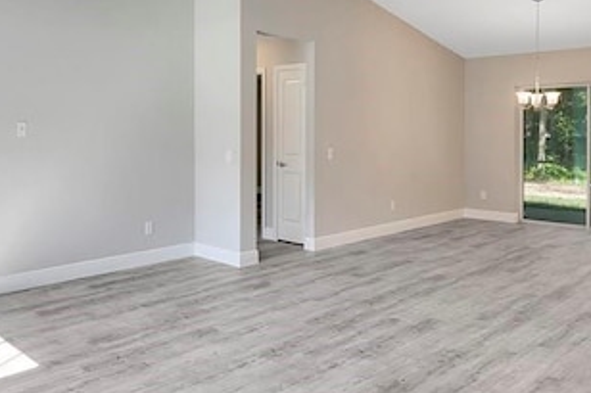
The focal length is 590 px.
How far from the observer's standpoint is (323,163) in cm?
689

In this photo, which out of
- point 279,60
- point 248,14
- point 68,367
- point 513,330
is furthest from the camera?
point 279,60

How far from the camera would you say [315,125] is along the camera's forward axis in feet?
22.1

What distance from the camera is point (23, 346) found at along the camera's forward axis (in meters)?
3.87

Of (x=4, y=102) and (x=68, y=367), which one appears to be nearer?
(x=68, y=367)

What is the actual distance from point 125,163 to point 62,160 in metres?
0.65

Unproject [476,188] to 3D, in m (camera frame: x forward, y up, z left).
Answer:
(9.60, 0.17, -2.85)

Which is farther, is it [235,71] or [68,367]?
[235,71]

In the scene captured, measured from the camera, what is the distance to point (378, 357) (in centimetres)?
386

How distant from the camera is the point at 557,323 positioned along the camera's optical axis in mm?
4592

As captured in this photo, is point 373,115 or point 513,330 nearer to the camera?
point 513,330

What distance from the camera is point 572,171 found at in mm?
8805

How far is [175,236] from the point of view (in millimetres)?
6246

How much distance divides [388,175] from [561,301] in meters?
3.16

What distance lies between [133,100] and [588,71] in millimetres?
6381

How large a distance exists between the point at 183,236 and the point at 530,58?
5938 mm

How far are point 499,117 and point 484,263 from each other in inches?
141

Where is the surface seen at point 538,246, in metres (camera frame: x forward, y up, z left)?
(7.46, -0.56, -2.92)

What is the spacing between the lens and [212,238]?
626 cm

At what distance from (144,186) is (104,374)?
8.76ft

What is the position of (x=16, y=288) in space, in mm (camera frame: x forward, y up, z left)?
(5032, -785, 2428)

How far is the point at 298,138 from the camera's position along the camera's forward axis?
7.05 m

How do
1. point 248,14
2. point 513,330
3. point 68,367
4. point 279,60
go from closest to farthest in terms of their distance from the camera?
1. point 68,367
2. point 513,330
3. point 248,14
4. point 279,60
